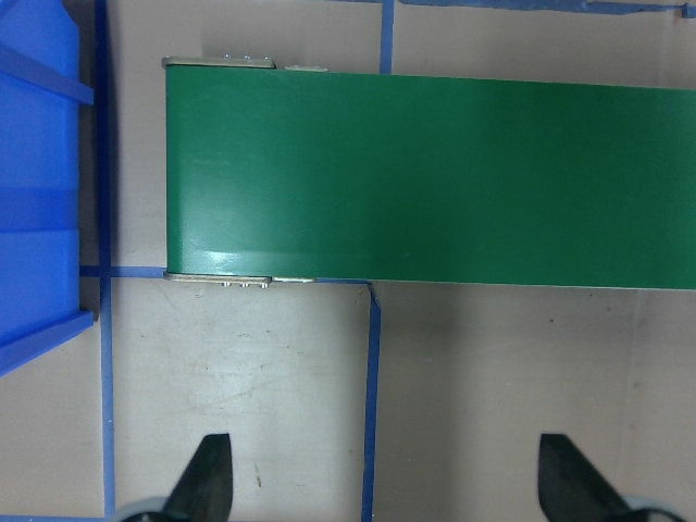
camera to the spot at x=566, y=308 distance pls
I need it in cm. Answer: 45.8 centimeters
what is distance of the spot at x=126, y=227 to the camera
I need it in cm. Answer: 44.0 centimeters
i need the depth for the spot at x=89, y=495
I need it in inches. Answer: 18.4 inches
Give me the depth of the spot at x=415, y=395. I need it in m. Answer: 0.464 meters
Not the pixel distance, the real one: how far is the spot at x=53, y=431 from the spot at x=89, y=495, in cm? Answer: 7.0 centimeters
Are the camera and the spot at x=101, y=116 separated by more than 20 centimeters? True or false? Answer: True
